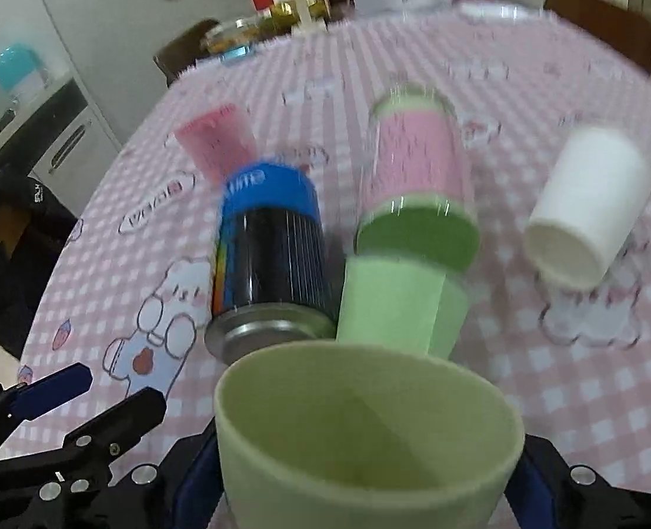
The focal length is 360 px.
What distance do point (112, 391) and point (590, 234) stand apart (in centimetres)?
31.6

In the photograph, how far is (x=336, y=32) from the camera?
0.61 meters

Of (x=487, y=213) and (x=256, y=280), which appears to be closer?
(x=256, y=280)

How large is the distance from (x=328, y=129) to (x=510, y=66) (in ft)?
0.90

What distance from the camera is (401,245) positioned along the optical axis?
0.18 metres

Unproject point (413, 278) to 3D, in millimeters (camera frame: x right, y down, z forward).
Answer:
(36, 5, 145)

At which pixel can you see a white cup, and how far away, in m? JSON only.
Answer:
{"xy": [587, 213], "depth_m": 0.150}

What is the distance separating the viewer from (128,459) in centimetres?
18.4

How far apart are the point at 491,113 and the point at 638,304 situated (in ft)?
0.77

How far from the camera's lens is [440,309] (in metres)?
0.14

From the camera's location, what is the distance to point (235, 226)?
185mm

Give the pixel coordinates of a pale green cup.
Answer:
(363,489)

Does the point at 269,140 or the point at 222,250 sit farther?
the point at 269,140

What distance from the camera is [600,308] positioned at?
16.9 centimetres

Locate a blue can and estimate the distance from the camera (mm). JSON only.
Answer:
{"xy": [272, 254], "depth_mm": 169}

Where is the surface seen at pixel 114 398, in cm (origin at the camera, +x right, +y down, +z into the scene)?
(-15.4, 9.0, 21.6)

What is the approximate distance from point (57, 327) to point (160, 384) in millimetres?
169

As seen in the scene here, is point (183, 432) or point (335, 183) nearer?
point (183, 432)

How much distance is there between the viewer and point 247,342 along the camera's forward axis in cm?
15.7

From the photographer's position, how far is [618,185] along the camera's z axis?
15.0cm
